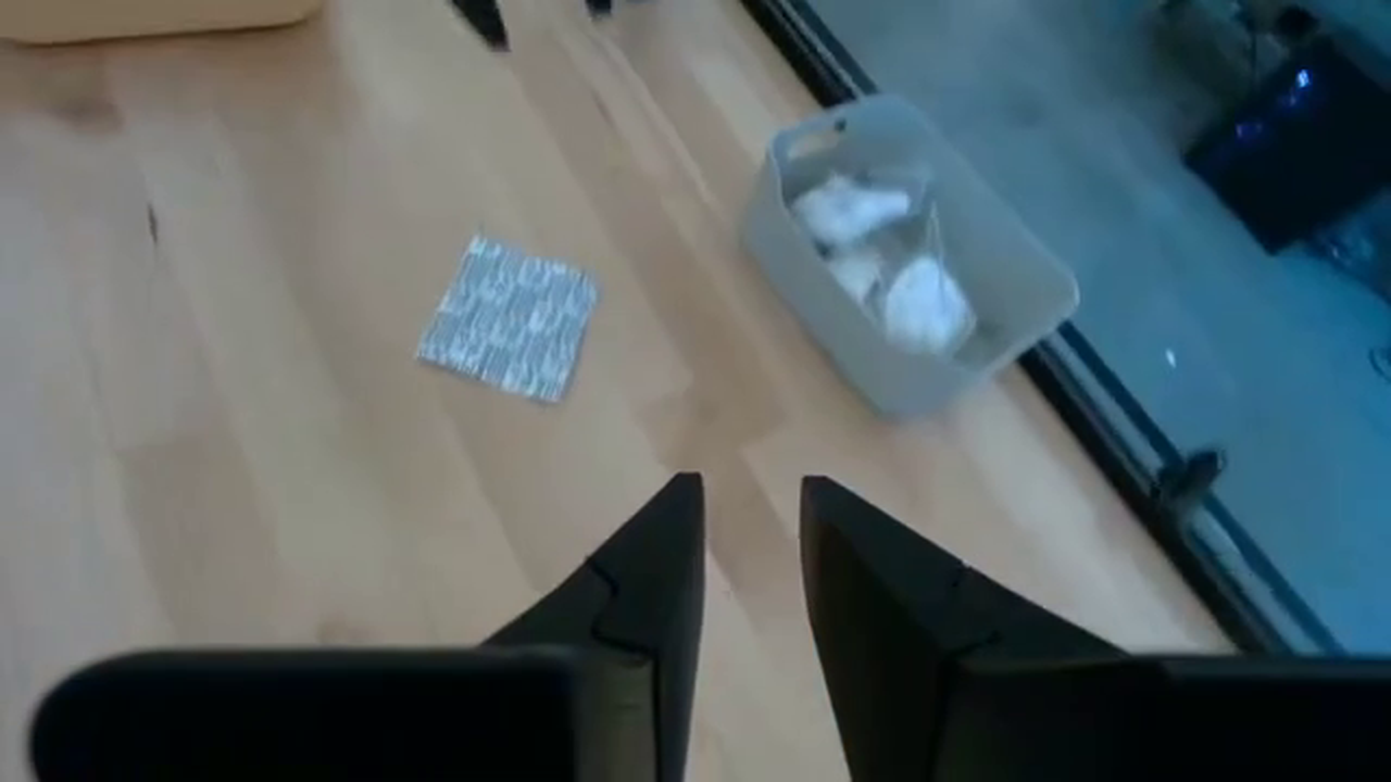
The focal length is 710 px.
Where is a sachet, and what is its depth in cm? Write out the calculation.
Pixel: (507, 320)
Endpoints: (444, 296), (582, 342)
Size in pixels = sqrt((582 - 444)**2 + (342 - 296)**2) = 145 px
Actual size ~ 8.3 cm
Distance from the camera = focal length * actual size / size in pixels = 710 * 8.3 / 145 = 40.6 cm
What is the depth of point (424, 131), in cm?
45.8
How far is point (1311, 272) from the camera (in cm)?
245.4
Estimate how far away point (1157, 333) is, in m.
2.077
